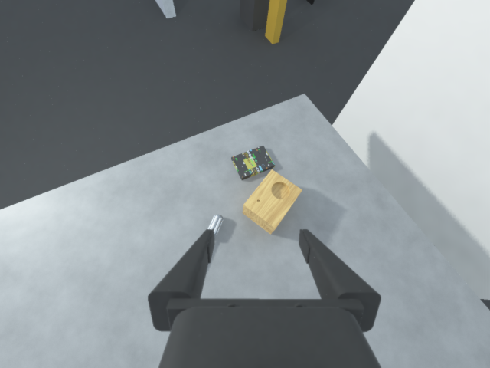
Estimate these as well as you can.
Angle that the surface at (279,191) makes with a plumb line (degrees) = 90
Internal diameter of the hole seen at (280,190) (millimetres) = 34
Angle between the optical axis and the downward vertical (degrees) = 24
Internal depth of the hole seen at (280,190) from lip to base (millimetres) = 10
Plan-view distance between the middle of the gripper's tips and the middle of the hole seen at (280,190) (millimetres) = 127
